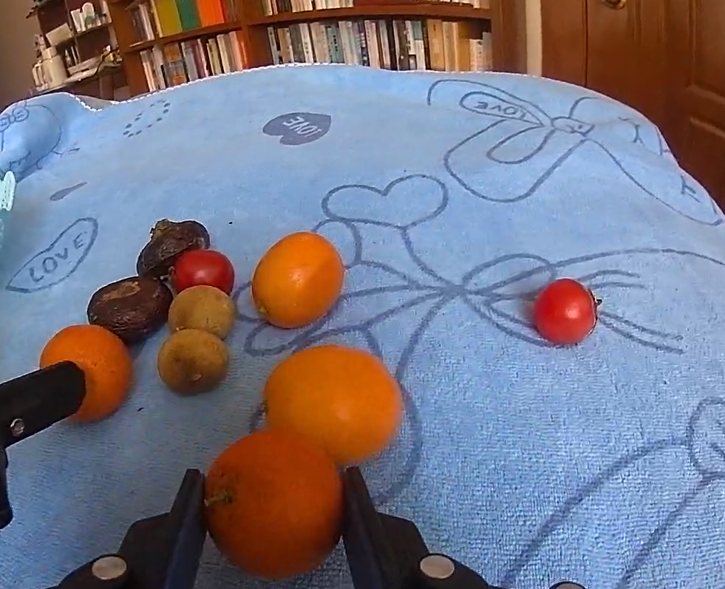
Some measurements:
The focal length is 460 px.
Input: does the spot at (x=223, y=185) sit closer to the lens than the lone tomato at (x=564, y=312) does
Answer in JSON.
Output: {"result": false}
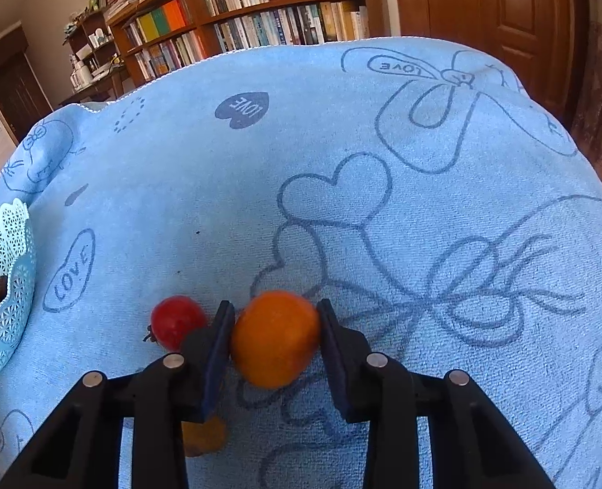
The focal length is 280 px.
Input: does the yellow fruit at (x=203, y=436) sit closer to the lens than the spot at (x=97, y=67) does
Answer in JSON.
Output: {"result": true}
